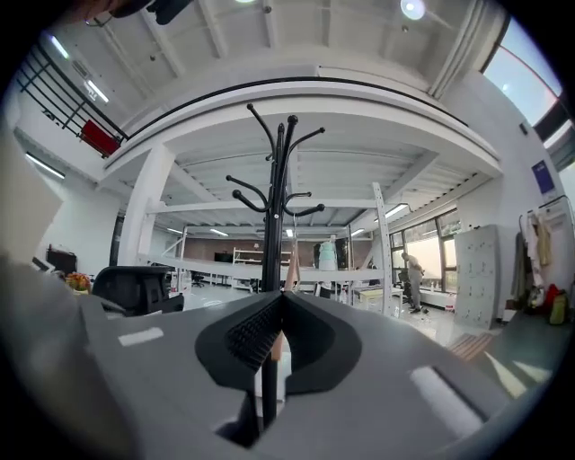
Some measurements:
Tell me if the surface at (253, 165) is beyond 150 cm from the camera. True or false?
true

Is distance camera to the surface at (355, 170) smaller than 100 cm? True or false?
false

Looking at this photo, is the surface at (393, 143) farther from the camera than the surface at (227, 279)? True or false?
false

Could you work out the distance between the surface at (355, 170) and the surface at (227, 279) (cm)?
about 571 cm

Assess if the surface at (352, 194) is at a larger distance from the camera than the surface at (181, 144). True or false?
true

